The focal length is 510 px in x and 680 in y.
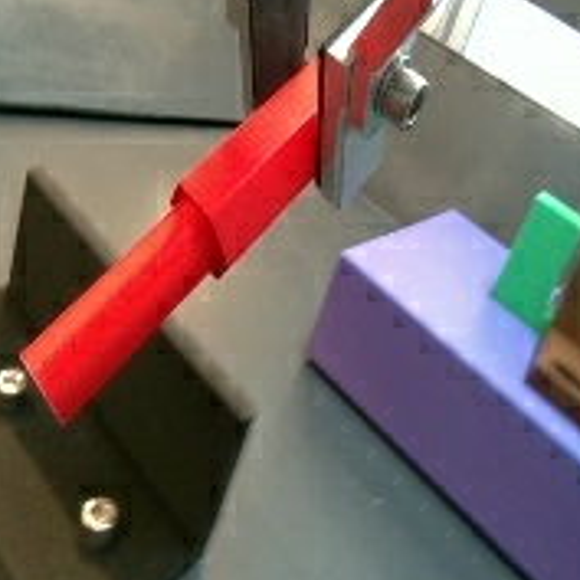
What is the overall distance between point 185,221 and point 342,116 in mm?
44

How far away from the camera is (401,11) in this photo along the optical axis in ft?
0.361

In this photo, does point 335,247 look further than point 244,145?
Yes

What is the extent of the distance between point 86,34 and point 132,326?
33.9 cm

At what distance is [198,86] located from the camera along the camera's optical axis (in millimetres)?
495

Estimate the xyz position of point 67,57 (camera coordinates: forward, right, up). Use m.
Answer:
(0.374, -0.169, 0.132)

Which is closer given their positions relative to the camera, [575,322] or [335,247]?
[575,322]

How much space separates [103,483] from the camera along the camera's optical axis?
0.558 feet

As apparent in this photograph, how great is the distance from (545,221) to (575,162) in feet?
0.730

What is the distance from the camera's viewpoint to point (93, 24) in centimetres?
39.9

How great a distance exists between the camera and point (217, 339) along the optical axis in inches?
10.53

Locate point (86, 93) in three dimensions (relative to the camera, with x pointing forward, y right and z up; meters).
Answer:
(0.384, -0.157, 0.114)

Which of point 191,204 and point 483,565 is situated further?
point 483,565

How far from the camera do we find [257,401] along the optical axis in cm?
24.7

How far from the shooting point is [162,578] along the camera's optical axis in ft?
0.518

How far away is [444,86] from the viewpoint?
1.743 feet

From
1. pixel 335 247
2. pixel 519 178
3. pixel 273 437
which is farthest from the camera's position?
pixel 519 178

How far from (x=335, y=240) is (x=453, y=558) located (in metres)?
0.242

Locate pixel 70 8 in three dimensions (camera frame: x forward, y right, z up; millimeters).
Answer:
(383, -171, 165)

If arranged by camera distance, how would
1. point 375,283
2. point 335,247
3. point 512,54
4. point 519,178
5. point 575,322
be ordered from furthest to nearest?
point 512,54, point 519,178, point 335,247, point 575,322, point 375,283

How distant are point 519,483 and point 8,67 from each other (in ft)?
1.176

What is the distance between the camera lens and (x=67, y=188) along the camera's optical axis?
0.305m

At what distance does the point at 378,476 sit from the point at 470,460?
1.71 inches
